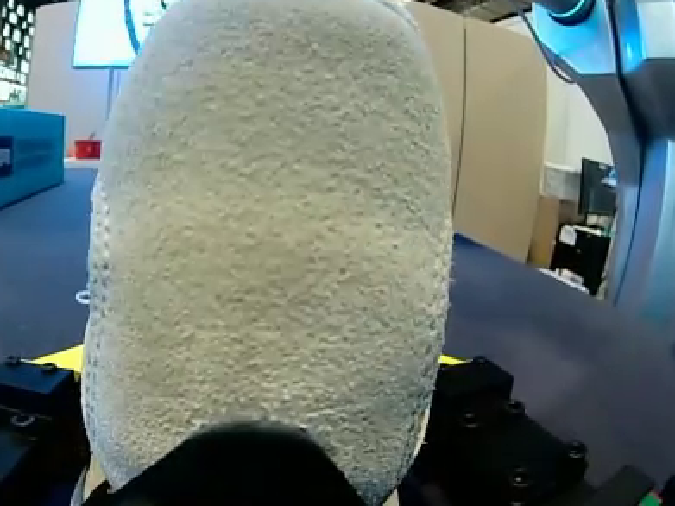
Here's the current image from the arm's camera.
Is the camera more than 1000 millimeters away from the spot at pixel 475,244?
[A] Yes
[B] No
[B]
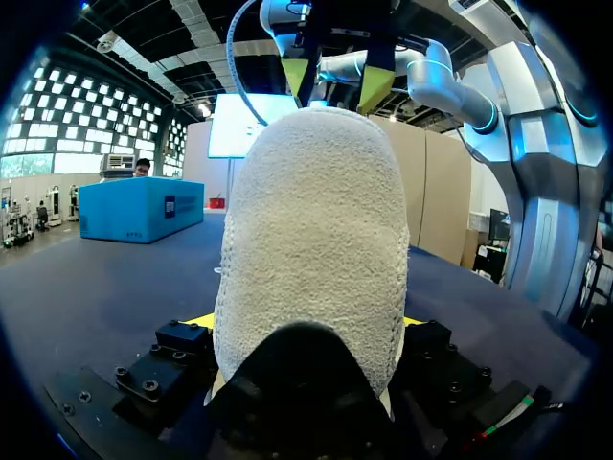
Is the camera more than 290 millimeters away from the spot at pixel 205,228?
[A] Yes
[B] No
[A]
